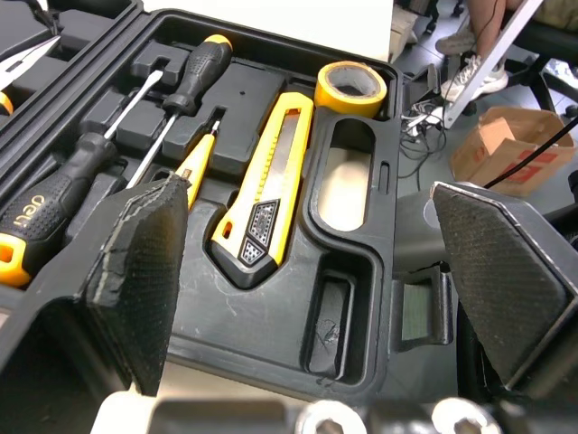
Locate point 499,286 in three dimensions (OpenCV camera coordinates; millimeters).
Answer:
(43, 14, 71)

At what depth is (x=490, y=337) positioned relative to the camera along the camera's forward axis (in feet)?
0.25

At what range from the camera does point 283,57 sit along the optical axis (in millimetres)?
261

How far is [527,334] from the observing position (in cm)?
6.4

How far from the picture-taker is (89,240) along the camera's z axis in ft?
0.20

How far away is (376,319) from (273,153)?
109 mm

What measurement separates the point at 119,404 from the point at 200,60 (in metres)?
0.22

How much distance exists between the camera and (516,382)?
0.07 m

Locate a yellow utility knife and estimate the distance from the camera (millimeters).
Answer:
(271, 195), 191 millimeters

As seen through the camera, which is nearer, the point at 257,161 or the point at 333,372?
the point at 333,372

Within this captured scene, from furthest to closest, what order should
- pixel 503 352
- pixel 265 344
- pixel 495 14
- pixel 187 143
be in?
pixel 495 14 > pixel 187 143 > pixel 265 344 > pixel 503 352

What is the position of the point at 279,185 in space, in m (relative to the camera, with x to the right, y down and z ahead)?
(-0.005, -0.016, 0.195)

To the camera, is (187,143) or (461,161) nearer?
(187,143)

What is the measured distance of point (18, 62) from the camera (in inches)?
8.68

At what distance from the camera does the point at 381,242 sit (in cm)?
17.4

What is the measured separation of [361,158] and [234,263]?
118mm

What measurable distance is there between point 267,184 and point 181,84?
0.09m

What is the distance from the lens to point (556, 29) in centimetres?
105.9
